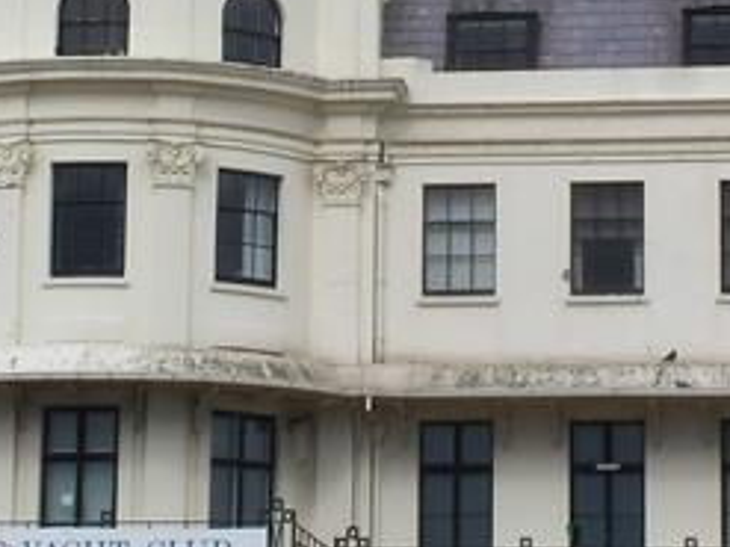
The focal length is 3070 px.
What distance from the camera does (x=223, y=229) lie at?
41.6 metres

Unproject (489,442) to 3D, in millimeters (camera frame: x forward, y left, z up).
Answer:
(41851, -1695, -2301)

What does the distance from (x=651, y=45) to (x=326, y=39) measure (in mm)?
4591

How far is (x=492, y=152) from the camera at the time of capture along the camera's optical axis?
4236 cm

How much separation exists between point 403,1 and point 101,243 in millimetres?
5922

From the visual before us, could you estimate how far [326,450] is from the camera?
41.9m

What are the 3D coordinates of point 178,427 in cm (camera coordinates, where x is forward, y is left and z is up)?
(4054, 245, -203)

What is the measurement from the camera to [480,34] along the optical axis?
43.5 metres

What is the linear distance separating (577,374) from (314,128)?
16.8 feet

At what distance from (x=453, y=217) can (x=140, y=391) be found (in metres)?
5.17

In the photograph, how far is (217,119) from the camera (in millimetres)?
41572

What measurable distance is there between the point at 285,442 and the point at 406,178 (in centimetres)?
405

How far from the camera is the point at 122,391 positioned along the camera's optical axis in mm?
40502

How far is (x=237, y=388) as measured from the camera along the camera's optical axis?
40.4 m

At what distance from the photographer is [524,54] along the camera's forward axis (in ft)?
142

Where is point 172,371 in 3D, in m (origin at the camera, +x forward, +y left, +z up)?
(39.80, 2.49, -1.26)

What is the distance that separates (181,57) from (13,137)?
8.27 ft

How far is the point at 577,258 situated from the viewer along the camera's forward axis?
138 feet
